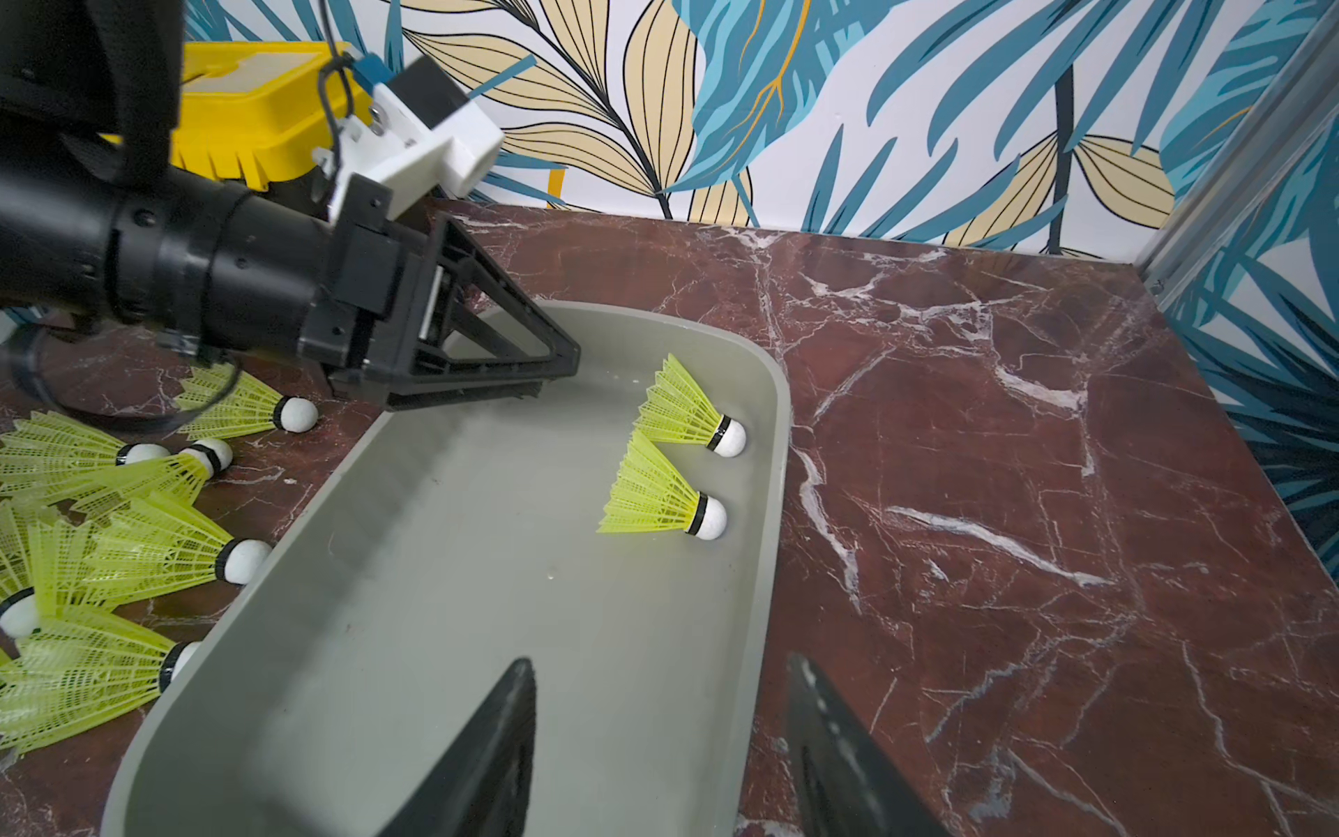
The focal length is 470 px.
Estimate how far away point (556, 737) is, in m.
0.248
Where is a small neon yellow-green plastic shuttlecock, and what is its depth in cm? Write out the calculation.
Pixel: (653, 498)
Edges: (616, 479), (726, 517)
Apparent size = √((726 - 616)² + (517 - 479)²) = 116 px
Real size ≈ 7.5 cm
Distance = focal length × real size / apparent size = 470 × 7.5 / 116 = 30.4 cm
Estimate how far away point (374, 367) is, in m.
0.166
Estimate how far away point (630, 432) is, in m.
0.369
